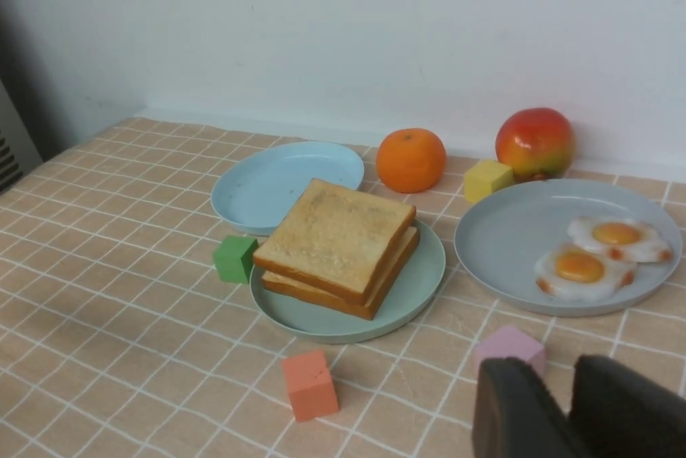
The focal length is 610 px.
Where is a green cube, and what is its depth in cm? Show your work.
Location: (231, 256)
Edges: (227, 281), (239, 236)
Span in pixels = √((239 − 227)² + (281 − 236)²) = 47 px
True span ≈ 4.8 cm
Depth = focal length × true span ÷ span in pixels = 610 × 4.8 ÷ 47 = 62.3 cm
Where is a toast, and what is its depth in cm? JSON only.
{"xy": [343, 226], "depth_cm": 58.0}
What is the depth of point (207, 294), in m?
0.62
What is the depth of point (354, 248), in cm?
55.9
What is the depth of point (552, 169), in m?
0.63
